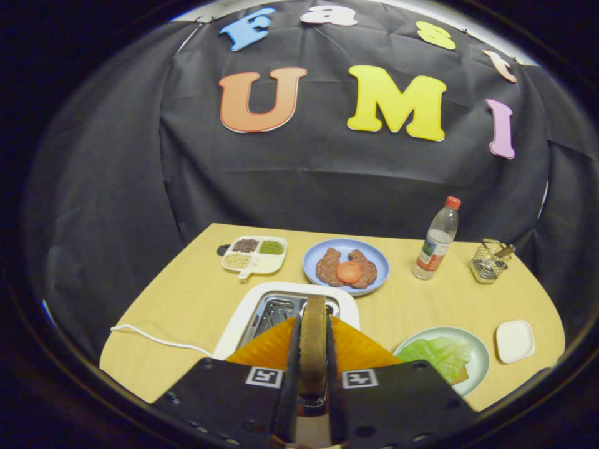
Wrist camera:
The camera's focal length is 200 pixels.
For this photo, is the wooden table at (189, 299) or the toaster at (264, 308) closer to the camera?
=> The toaster
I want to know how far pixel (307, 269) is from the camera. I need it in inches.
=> Around 17.9 inches
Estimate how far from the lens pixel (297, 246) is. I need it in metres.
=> Around 0.568 metres
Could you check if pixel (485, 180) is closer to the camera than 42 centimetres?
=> No
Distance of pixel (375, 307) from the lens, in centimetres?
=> Around 35.4 centimetres
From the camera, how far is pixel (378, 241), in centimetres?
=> Around 59.3 centimetres
